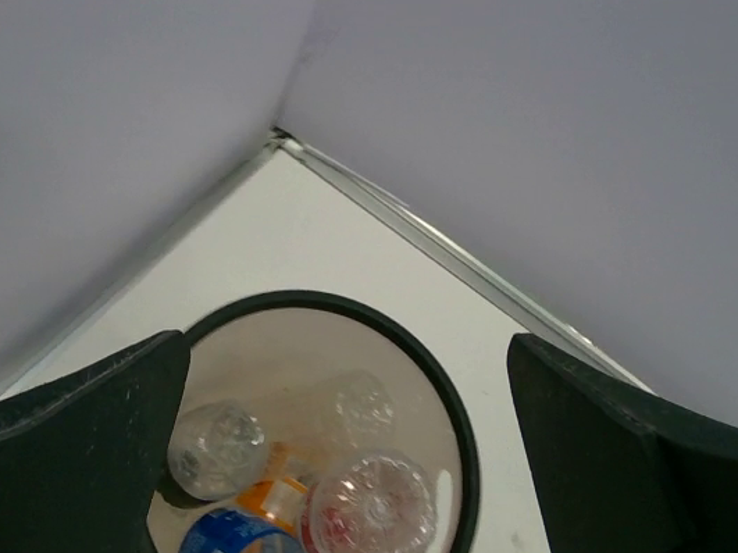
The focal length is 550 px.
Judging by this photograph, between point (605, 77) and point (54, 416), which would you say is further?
point (605, 77)

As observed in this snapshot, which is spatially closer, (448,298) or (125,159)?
(125,159)

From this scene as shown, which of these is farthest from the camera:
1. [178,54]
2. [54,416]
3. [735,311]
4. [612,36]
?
[735,311]

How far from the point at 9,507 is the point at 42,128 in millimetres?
317

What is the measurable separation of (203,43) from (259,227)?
254mm

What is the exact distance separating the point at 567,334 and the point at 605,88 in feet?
1.16

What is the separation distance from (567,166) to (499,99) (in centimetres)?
10.1

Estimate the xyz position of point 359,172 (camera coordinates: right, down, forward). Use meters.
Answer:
(-0.013, -0.136, 0.719)

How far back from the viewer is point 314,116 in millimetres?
683

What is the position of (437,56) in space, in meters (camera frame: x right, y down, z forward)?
(0.070, -0.225, 0.553)

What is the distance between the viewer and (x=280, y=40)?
54.6cm

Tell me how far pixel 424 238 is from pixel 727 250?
343 mm

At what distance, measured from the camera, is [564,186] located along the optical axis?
0.59m

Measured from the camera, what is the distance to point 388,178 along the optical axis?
0.70m

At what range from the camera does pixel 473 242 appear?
71.5cm

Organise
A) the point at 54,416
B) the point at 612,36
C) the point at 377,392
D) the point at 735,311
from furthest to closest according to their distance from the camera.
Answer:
the point at 735,311, the point at 612,36, the point at 377,392, the point at 54,416

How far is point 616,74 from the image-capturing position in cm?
48.5

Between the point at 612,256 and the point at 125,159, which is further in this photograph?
the point at 612,256

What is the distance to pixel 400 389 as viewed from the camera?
34.4 centimetres

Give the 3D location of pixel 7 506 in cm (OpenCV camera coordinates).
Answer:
(-5.2, 3.3, 7.6)

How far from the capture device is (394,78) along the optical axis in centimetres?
59.5

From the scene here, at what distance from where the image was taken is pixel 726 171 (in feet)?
1.64

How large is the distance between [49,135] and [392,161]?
416 millimetres
